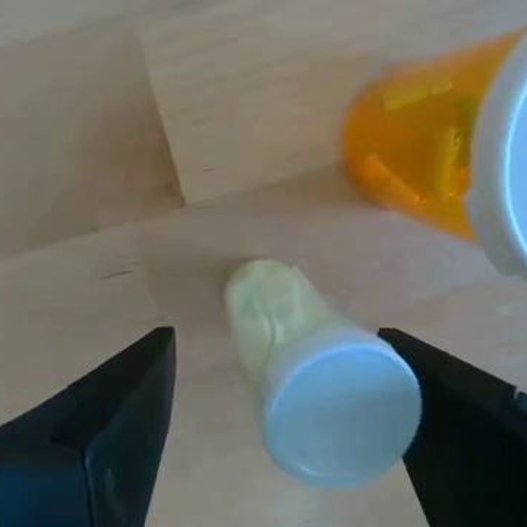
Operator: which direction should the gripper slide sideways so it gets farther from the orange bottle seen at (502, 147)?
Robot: Left.
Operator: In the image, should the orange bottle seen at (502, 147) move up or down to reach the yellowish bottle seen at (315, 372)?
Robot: Down.
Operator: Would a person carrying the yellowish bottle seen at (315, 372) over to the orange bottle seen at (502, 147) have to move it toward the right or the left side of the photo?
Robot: Right.
